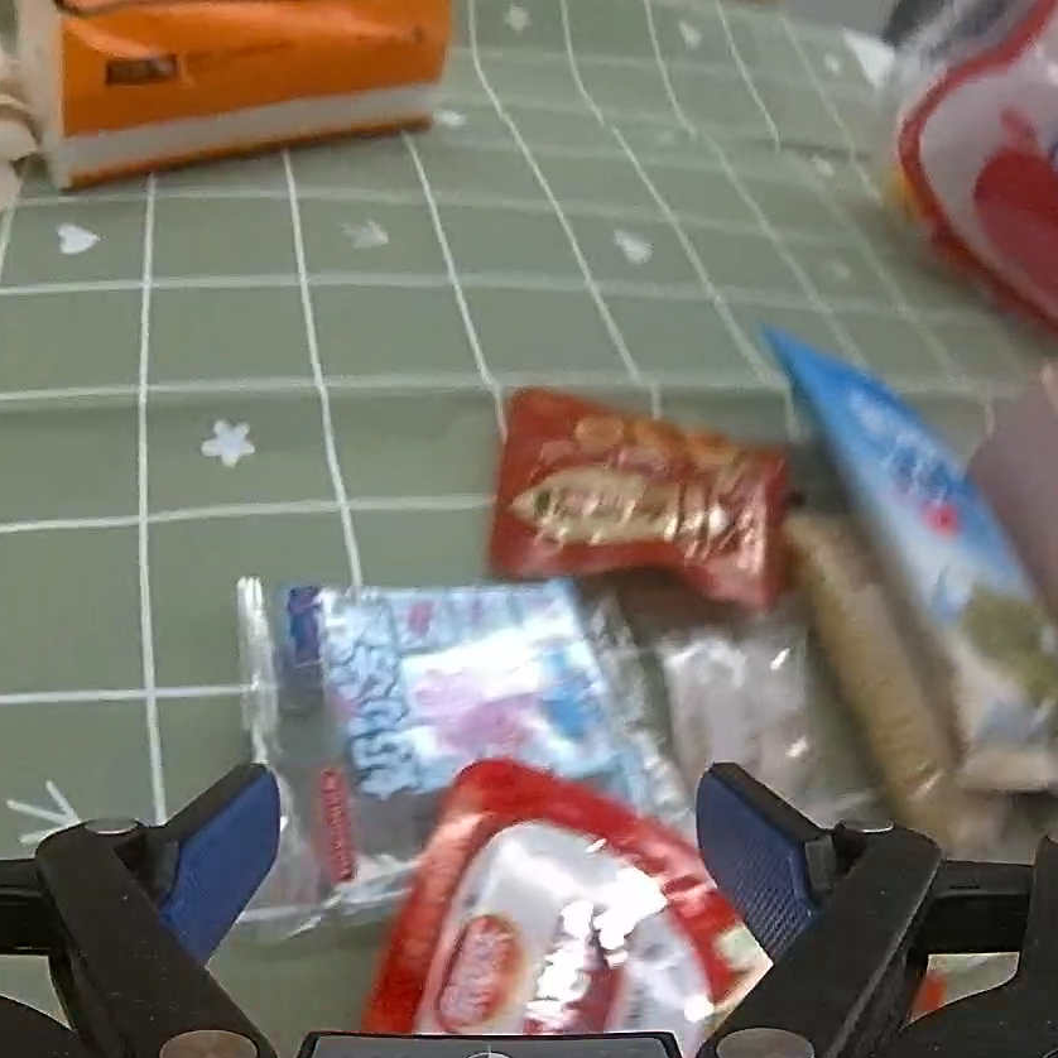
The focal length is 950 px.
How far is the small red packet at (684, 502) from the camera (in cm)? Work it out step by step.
Real span ≈ 7.7 cm
Endpoints: (497, 479), (786, 516)
Span in the image = √((786 - 497)² + (516 - 479)²) = 291 px
Depth = focal length × real span / span in the image = 950 × 7.7 / 291 = 25.1 cm
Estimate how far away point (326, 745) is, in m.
0.19
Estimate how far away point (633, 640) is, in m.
0.22
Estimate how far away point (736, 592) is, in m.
0.22
